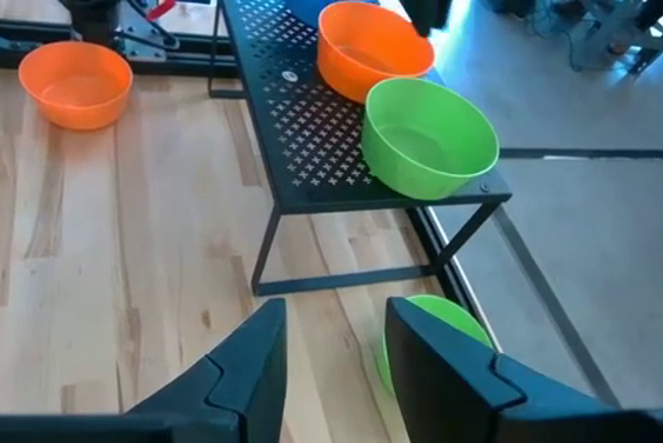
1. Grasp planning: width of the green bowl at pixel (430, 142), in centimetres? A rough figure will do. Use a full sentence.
Edge to edge, the green bowl at pixel (430, 142) spans 11 centimetres.
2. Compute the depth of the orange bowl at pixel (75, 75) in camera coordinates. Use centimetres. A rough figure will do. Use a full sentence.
From the viewpoint of this photo, the orange bowl at pixel (75, 75) is 56 centimetres away.
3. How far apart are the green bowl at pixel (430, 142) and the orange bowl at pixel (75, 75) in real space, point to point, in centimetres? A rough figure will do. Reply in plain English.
Straight-line distance, the green bowl at pixel (430, 142) to the orange bowl at pixel (75, 75): 44 centimetres.
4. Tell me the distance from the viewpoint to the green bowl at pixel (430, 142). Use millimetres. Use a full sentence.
Relative to the camera, the green bowl at pixel (430, 142) sits at a depth of 423 millimetres.
